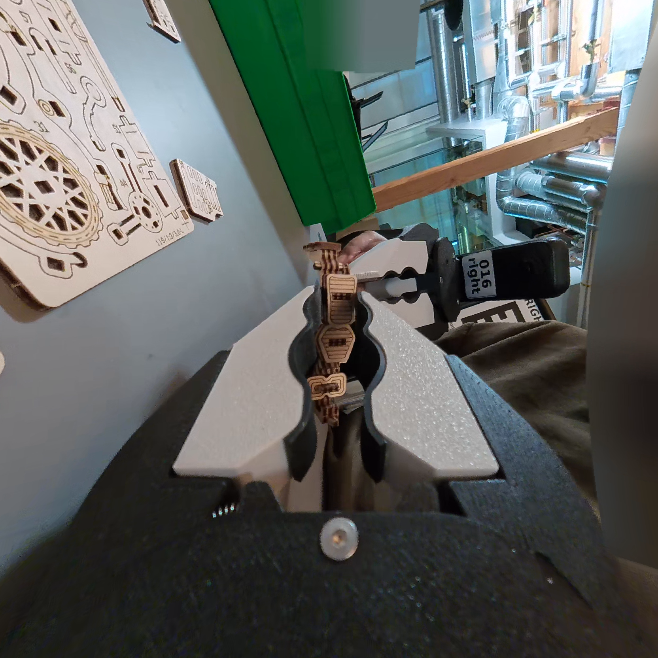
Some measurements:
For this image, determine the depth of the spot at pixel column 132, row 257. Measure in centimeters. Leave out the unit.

11.5

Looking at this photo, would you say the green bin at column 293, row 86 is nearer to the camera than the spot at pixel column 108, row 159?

No

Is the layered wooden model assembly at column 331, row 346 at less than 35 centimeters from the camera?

Yes

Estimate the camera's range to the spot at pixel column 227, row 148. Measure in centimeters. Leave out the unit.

24.2

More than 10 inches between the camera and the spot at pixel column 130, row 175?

No

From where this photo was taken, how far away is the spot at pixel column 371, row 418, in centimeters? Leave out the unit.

7.5

